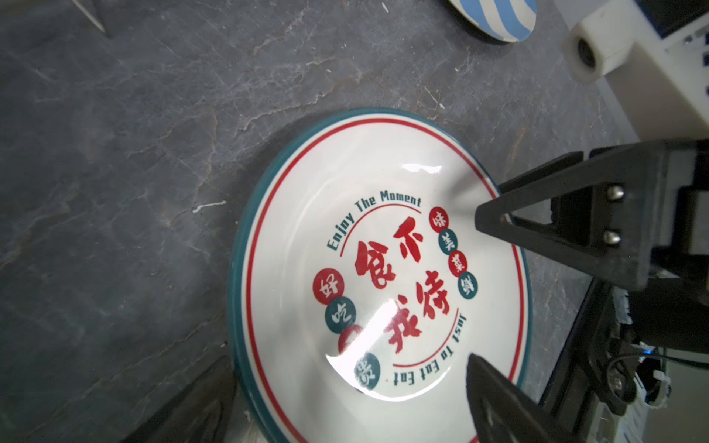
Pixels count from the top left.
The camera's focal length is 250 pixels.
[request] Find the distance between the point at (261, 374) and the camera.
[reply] 0.10 m
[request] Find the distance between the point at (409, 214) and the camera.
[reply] 0.17 m
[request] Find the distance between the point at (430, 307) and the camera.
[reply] 0.16 m
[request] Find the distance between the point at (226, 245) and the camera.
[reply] 0.13 m
